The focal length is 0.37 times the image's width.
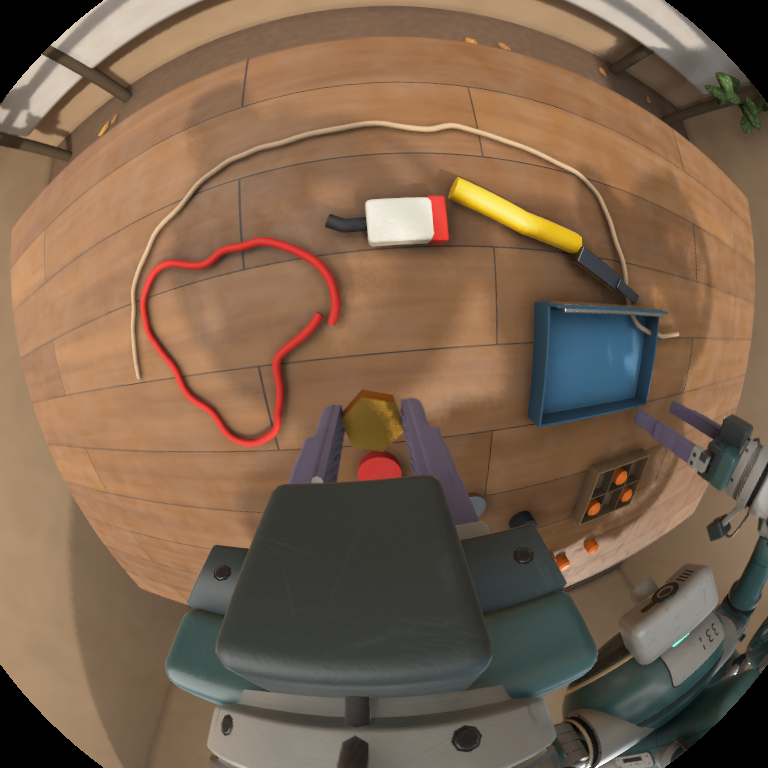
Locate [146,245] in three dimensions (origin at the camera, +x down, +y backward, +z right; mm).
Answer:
(-143, -200, -246)

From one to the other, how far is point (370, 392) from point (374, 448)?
0.106 ft

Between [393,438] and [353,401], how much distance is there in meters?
0.031

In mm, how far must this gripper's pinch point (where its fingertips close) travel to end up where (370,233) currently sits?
133

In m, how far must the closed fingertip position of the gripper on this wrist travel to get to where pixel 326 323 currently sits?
0.108

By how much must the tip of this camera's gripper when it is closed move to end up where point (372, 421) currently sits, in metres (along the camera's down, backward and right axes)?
(0.002, 0.012, 0.000)

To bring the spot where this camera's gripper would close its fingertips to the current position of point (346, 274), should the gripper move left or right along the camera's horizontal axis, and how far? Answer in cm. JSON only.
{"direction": "left", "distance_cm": 2.5}

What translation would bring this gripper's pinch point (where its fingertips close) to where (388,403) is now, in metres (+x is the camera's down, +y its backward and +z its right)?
(-0.008, 0.015, 0.009)

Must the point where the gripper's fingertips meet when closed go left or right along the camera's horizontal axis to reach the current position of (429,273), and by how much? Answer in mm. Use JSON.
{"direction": "right", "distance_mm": 45}

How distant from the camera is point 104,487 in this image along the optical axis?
299 mm

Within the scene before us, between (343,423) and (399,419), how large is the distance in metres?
0.031

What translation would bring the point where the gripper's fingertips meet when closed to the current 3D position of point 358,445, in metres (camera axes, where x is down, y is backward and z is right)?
(0.017, 0.007, -0.008)

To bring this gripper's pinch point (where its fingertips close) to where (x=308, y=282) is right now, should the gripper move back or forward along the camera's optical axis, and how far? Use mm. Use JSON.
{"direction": "forward", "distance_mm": 59}

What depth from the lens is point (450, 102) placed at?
0.171 meters

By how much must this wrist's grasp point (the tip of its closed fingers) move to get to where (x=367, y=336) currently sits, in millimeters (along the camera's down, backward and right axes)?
(-59, -76, -7)

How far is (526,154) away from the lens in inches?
7.43

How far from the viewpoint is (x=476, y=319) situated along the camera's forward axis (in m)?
0.242

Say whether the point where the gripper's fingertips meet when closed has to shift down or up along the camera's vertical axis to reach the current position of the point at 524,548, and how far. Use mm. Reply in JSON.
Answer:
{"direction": "down", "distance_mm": 18}

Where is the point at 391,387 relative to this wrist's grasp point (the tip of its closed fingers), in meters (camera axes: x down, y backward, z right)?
(-0.015, -0.092, 0.014)

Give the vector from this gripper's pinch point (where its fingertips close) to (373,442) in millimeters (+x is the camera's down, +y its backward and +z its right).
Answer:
(15, 7, 1)
